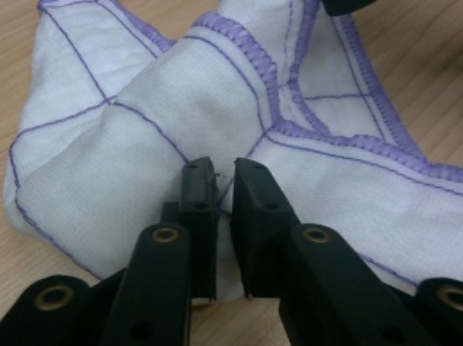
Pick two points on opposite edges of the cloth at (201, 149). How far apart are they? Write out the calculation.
Real span: about 16.1 cm
Opposite edges: (10, 149), (418, 149)
Span in pixels = 418 - 10 = 408 px
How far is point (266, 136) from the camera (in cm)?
12.0
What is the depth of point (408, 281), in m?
0.09
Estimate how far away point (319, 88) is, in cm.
15.2
